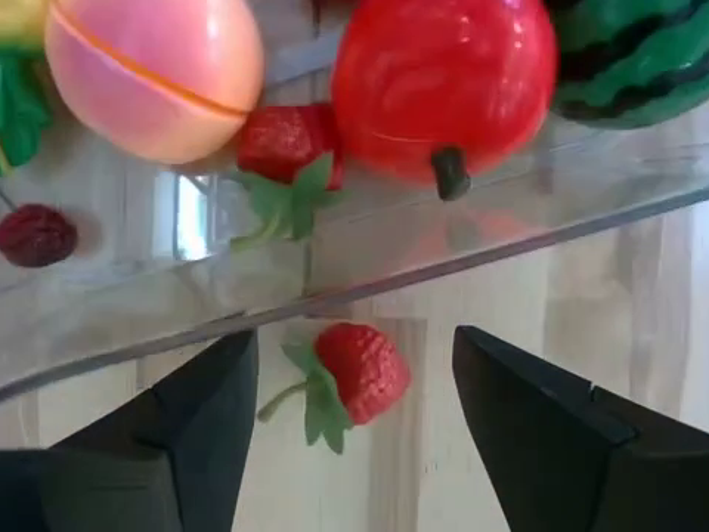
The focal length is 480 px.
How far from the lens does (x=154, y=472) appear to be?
5.0 cm

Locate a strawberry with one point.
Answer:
(356, 374)

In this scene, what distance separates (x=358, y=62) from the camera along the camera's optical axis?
11.6 cm

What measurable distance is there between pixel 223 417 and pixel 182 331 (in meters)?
0.091

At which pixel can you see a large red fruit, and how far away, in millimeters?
[445,77], 111 millimeters

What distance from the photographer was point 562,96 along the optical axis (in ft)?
0.434

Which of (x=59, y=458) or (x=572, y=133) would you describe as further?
(x=572, y=133)

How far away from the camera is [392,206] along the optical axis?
6.51 inches

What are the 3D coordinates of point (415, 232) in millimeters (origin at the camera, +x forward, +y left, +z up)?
(168, -21, 11)

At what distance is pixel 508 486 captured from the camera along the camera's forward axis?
86 millimetres

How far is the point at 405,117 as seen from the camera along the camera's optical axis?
11.6 centimetres

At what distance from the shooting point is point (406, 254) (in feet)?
0.553

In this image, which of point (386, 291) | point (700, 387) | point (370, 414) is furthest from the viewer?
point (700, 387)

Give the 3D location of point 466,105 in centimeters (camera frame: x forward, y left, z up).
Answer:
(11.4, -2.6, 3.7)

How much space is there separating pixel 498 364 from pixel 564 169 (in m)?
0.113

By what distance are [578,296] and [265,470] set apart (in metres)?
0.129

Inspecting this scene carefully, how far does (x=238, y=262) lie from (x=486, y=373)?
0.309 feet

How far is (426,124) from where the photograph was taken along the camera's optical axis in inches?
4.61

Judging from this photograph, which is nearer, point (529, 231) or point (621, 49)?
point (621, 49)
